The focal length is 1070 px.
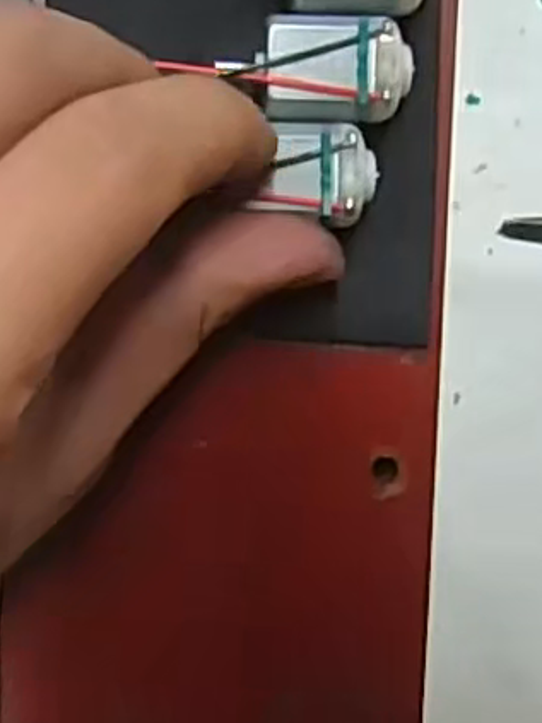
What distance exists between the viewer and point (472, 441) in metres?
0.244

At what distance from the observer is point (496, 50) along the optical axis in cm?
23.3

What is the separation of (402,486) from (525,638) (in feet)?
0.188

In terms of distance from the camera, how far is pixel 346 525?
0.215 meters

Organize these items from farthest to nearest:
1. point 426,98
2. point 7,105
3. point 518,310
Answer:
point 518,310 > point 426,98 > point 7,105

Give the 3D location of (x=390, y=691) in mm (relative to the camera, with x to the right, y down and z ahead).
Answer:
(24, 65, 222)

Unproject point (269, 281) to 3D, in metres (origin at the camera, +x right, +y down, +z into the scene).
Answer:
(0.000, -0.014, 0.187)

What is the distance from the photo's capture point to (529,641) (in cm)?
24.8

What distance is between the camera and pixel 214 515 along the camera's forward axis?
214 millimetres

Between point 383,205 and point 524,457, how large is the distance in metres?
0.071

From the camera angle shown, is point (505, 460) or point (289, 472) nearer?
point (289, 472)

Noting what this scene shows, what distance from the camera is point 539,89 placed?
0.771 feet

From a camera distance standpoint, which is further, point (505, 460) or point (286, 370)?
point (505, 460)

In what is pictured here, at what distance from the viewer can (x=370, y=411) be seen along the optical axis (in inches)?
8.40

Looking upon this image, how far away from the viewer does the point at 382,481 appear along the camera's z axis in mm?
215

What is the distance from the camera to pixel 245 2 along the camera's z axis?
203mm

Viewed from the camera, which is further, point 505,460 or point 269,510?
point 505,460

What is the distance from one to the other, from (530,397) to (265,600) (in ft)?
0.249

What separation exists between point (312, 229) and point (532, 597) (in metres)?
0.108

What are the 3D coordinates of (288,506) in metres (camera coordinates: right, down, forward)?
(0.003, 0.028, 0.214)

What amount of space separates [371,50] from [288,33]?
0.015 m

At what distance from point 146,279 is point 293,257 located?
27mm

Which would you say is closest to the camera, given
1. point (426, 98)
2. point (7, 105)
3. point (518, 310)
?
point (7, 105)
